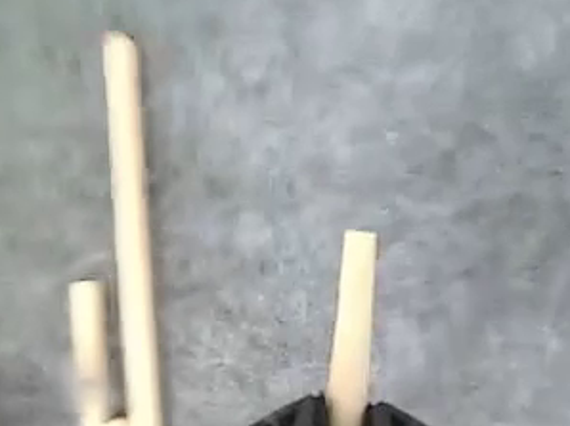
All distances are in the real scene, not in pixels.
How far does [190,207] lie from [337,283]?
1.40 inches

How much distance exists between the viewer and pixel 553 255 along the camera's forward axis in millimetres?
160

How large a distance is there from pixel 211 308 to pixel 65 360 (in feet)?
0.113

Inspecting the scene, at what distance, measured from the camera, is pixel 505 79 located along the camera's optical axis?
0.166 meters

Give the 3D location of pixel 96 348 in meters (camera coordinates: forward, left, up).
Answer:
(0.185, 0.039, -0.028)

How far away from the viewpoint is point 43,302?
193 mm

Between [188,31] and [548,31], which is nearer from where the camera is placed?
[548,31]

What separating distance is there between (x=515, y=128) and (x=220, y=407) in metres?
0.082

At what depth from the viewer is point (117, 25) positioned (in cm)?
19.3

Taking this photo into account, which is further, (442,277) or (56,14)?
(56,14)

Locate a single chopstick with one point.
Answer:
(354, 291)

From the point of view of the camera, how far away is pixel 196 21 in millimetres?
187

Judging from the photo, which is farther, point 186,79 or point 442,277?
point 186,79

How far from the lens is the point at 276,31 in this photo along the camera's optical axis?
18.2cm

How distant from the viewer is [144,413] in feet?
0.589

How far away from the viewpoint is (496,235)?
0.164m

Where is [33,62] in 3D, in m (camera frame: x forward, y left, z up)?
(0.199, 0.053, 0.032)

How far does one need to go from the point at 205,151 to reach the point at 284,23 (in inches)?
1.21
